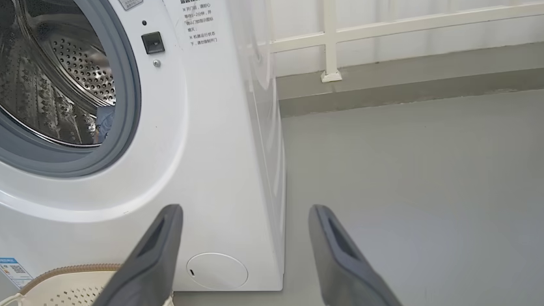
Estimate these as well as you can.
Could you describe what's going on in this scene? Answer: A white front-loading washing machine stands on a grey floor with its drum open to view and a bit of blue fabric inside. A pale perforated basket sits in front of it, and a whitish railing runs along a low ledge in the background. Two dark gripper fingers reach in from the bottom of the view.
Guess how far the white railing @ (437, 19) is from the lens. Answer: ~1067 millimetres
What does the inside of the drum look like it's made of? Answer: Shiny perforated metal
What's the camera-distance offset of the spot at (455, 194) beyond the spot at (118, 217)? Answer: ~258 millimetres
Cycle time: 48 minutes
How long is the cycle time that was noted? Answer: 48 minutes
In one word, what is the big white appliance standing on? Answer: Floor
